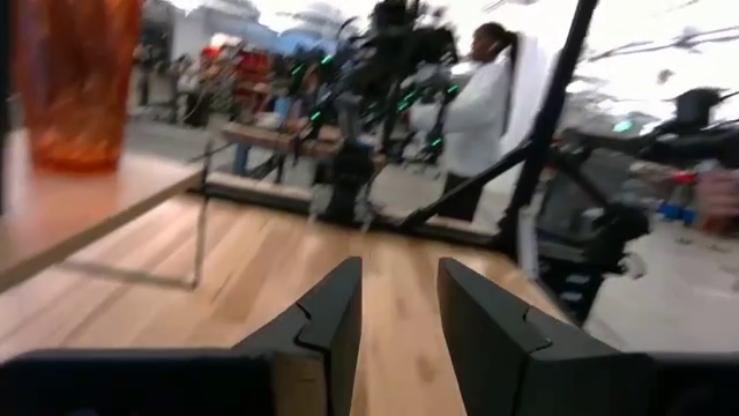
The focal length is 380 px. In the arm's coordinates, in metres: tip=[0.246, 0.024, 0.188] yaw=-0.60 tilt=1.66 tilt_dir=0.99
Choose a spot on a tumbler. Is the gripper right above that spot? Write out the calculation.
Tumbler: at (74, 80)
Spot straight below the gripper: below the image
Gap right in the image ~ -0.248 m
Gap up in the image ~ 0.195 m
Image right, in the arm's axes = (cos(yaw), sin(yaw)) = (cos(-0.60), sin(-0.60)) = (0.825, -0.565)
Image up, in the arm's axes = (-sin(yaw), cos(yaw)) = (0.565, 0.825)
Move = gap right * image right + gap up * image up = -0.248 * (0.825, -0.565) + 0.195 * (0.565, 0.825) = (-0.094, 0.301) m
New position = tip + move = (0.246, 0.024) + (-0.094, 0.301) = (0.152, 0.325) m
Length of the move = sqrt((-0.094)**2 + 0.301**2) = 0.315 m
Lined up (within 0.02 m)? 0.315 >= 0.02, so no
